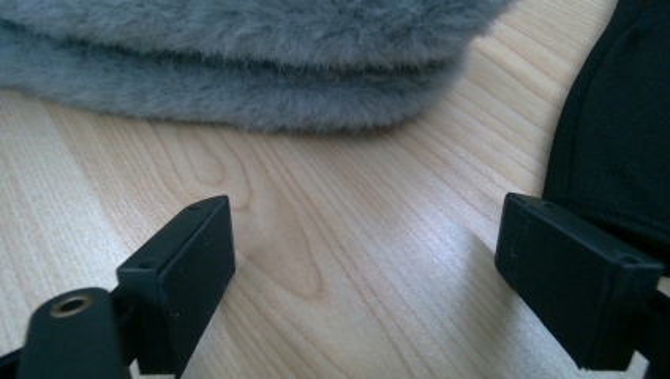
the surface at 523,341 to the surface at 522,234 straight line ... 3 centimeters
the surface at 324,171 to the surface at 512,236 straight line ... 6 centimeters
the surface at 410,319 to the surface at 242,108 straight line ... 9 centimeters
